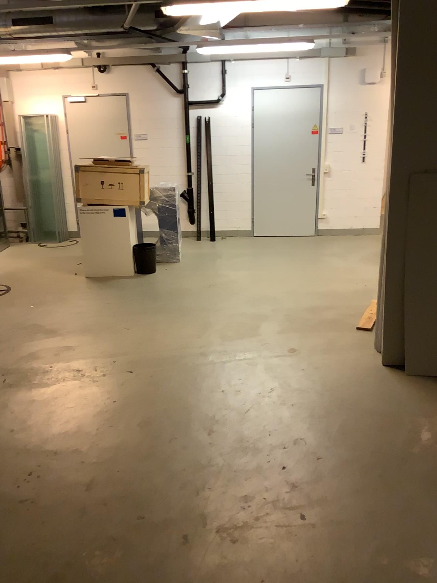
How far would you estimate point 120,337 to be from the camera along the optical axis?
13.6 feet

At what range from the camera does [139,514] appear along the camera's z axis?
2197 millimetres

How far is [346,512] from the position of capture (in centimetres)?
216

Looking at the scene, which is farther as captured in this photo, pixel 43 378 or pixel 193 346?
pixel 193 346

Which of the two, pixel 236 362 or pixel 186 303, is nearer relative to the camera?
pixel 236 362

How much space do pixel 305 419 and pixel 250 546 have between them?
1.00 metres

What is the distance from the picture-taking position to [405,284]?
3.40 metres

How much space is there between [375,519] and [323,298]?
2.98 meters

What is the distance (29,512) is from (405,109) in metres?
3.22

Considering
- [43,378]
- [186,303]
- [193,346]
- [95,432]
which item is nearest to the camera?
[95,432]

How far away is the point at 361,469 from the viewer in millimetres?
2430

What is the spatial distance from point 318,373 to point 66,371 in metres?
1.84

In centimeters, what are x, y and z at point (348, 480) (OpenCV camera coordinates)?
(64, 95, 236)

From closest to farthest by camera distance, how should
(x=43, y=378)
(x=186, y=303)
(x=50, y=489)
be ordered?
(x=50, y=489) < (x=43, y=378) < (x=186, y=303)

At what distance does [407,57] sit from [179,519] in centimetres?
307

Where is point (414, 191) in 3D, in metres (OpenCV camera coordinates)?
(1.35, -0.64, 3.31)

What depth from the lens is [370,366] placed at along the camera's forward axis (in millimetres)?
3492

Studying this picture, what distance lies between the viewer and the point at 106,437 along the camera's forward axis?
2.78 m

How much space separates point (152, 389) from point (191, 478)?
967 mm

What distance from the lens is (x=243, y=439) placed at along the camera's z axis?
271 centimetres

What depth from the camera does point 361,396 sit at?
10.2 ft

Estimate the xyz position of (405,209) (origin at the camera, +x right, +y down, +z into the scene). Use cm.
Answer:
(131, -53, 336)
